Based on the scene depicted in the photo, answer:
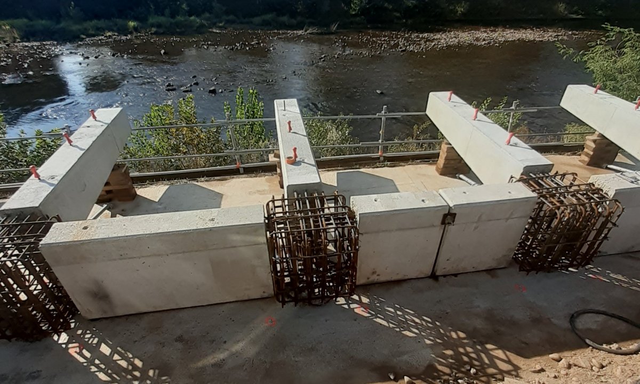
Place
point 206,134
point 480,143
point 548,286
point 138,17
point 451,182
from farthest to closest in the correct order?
1. point 138,17
2. point 206,134
3. point 451,182
4. point 480,143
5. point 548,286

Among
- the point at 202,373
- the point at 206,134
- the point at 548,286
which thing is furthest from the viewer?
the point at 206,134

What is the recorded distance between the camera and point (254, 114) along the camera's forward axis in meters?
12.3

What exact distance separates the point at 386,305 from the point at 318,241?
126 cm

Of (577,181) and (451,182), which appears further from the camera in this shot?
(451,182)

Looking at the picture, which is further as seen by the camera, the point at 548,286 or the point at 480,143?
the point at 480,143

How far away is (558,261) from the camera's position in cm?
469

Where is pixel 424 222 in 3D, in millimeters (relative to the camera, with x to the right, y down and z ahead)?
(1208, 349, 4164)

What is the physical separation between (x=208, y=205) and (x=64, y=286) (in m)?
2.81

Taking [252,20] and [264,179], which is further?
[252,20]

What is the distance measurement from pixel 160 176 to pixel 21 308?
4129 millimetres

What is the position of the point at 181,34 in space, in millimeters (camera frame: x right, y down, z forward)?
(-12236, -13886, 31781)

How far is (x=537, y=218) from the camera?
4.45 metres

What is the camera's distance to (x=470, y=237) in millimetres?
4398

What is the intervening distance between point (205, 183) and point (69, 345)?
3694 mm

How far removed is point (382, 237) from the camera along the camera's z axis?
418 centimetres

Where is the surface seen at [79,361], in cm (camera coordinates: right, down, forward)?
(-254, 180, 380)

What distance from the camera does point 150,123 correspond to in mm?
11188

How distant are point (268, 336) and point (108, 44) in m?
32.5

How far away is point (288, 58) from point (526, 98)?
1539 centimetres

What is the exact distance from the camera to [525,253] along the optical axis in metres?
4.68

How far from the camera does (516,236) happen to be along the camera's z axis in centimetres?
449

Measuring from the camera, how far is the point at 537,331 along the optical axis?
4027 millimetres
